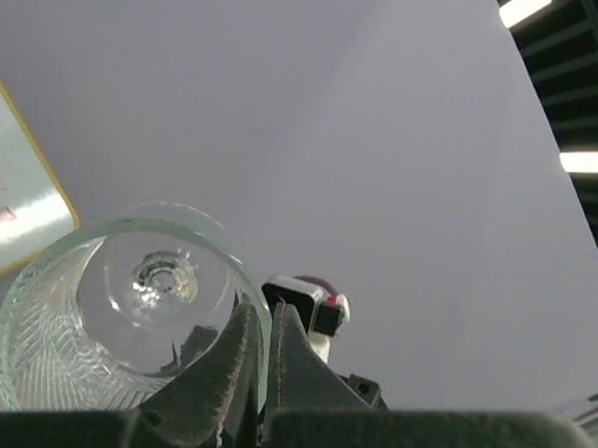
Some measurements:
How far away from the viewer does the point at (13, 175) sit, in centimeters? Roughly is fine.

roughly 72 cm

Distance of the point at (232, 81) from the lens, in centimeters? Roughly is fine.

roughly 84 cm

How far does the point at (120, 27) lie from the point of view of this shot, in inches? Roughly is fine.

roughly 33 in

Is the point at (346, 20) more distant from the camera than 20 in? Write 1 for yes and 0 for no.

1

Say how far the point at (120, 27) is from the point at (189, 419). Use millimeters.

roughly 868 mm

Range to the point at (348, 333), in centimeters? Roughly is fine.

roughly 87 cm

